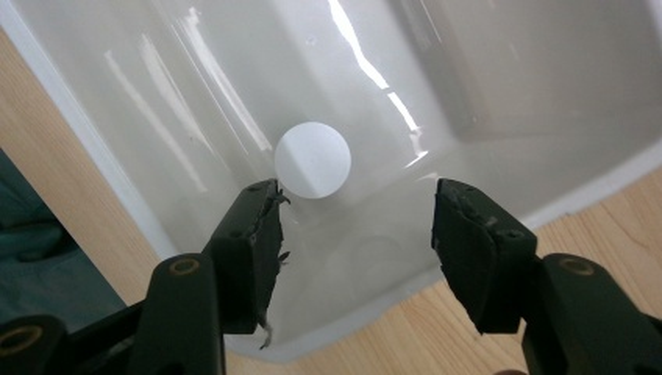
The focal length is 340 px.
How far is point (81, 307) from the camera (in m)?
0.368
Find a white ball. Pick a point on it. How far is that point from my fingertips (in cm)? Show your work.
Where the fingertips would meet: at (357, 207), depth ≈ 11.2 cm
White ball: at (313, 160), depth ≈ 17.8 cm
Ahead = object depth − fingertip depth = 17.8 − 11.2 = 6.6 cm
Right of the fingertips ≈ -1.8 cm
Down from the fingertips ≈ -2.1 cm
Total distance = √(ahead² + right² + down²) = √(6.6² + (-1.8)² + (-2.1)²) = 7.2 cm
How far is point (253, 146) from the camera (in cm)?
22.8
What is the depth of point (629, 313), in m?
0.055
